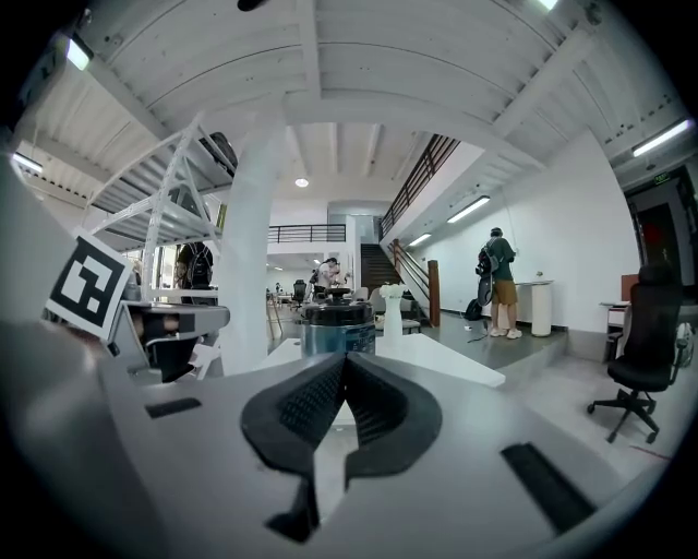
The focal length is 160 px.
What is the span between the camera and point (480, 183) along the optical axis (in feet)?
7.575

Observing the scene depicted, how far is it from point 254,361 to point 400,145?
6949 millimetres

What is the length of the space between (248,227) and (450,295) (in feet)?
15.291

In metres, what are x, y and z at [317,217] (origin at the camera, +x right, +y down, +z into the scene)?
(-1.231, -2.294, 6.519)

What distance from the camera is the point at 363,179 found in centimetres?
657.1

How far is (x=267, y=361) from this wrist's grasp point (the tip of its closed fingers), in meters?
0.661

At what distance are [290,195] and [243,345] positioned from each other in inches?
276.16

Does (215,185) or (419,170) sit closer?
(215,185)

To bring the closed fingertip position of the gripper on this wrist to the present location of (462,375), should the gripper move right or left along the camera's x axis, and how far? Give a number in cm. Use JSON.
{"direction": "right", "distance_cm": 38.7}

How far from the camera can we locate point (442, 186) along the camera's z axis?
2.415 metres

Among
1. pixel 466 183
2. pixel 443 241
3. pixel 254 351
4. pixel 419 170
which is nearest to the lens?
pixel 254 351

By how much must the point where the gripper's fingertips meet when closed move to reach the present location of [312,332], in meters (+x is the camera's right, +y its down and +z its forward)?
(-0.102, 0.128, 0.378)

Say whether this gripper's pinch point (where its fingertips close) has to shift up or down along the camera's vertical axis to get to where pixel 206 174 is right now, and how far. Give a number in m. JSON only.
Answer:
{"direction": "up", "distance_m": 0.781}

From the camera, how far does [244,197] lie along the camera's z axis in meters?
0.911

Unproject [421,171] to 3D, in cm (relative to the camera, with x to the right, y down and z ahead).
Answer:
(169.6, -234.0, 325.9)

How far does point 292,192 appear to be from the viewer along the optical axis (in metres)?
6.458

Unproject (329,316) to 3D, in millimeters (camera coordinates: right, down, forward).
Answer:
(-54, 127, 481)

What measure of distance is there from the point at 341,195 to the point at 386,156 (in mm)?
2387

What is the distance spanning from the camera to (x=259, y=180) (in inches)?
37.34

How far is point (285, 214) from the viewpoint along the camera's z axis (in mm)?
6436

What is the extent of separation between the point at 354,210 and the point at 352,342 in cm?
681.6

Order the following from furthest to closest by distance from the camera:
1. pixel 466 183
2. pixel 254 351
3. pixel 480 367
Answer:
pixel 466 183 > pixel 254 351 > pixel 480 367

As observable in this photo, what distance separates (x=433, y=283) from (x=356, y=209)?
488.4 centimetres

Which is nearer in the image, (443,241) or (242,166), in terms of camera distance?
(242,166)

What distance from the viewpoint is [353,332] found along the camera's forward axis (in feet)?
1.500

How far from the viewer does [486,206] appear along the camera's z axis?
264.9cm
